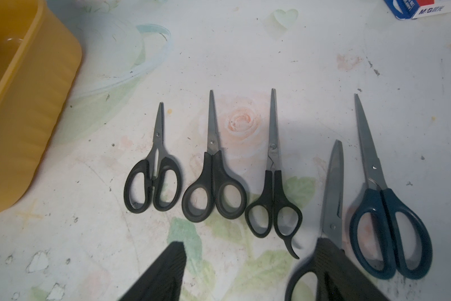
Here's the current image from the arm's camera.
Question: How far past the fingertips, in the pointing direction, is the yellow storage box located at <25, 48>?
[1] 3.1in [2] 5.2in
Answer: 2

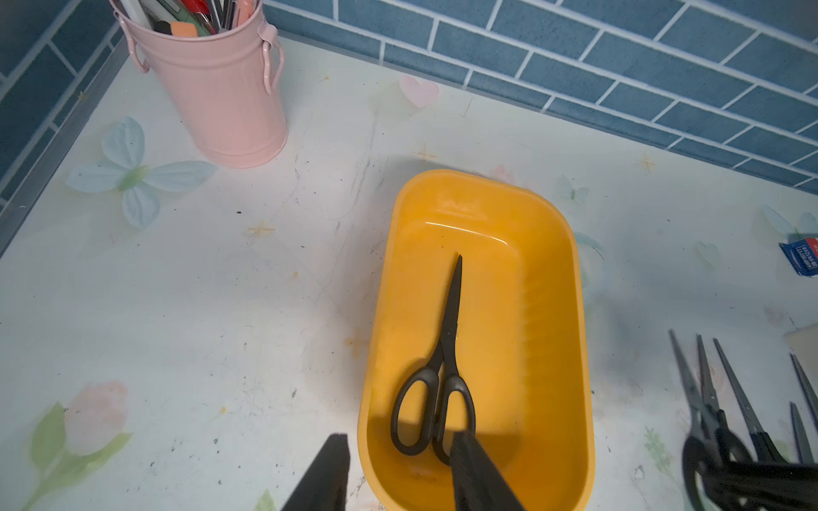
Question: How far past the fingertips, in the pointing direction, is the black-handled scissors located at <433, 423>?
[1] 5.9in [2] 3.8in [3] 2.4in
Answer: 2

